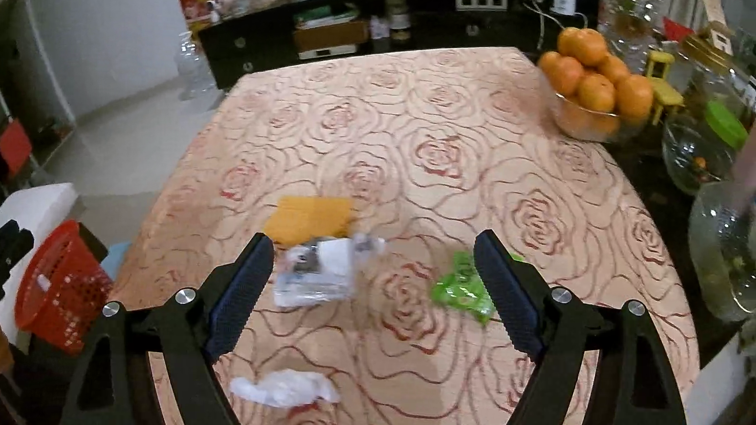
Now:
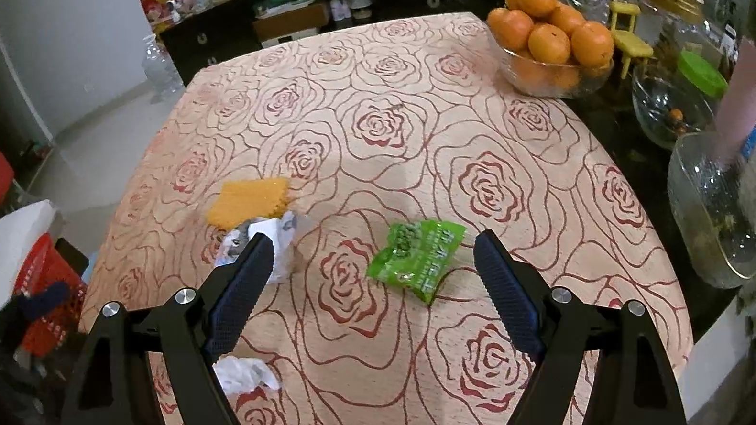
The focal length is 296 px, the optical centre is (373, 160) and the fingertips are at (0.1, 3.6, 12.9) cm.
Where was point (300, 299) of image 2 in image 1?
[361, 316]
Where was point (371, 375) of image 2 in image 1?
[428, 389]
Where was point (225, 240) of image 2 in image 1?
[289, 254]
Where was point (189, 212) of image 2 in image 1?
[238, 220]
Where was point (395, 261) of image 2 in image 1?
[456, 285]
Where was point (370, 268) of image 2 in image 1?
[432, 291]
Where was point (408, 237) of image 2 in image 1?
[470, 264]
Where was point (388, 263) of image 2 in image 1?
[449, 287]
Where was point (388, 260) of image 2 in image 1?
[449, 284]
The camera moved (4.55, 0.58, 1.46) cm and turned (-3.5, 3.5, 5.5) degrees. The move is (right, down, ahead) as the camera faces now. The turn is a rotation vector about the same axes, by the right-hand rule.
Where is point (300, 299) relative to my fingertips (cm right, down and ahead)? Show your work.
In image 1: (361, 316)
Lens distortion: too large to triangulate
Depth ≈ 20.6 cm
Right of the camera ≈ -5.7 cm
Down from the camera ≈ 10.7 cm
Offset = (right, down, depth) − fingertips = (-5.7, 10.7, 20.6) − (0.1, 3.6, 12.9) = (-5.8, 7.1, 7.7) cm
If I closed now, would that point be between the fingertips? no
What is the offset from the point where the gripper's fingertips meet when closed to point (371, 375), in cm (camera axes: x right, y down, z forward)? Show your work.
In image 1: (428, 389)
Lens distortion: too large to triangulate
Depth ≈ 15.8 cm
Right of the camera ≈ -0.2 cm
Down from the camera ≈ 14.2 cm
Offset = (right, down, depth) − fingertips = (-0.2, 14.2, 15.8) − (0.1, 3.6, 12.9) = (-0.3, 10.6, 2.9) cm
If I closed now, would that point be between the fingertips? no
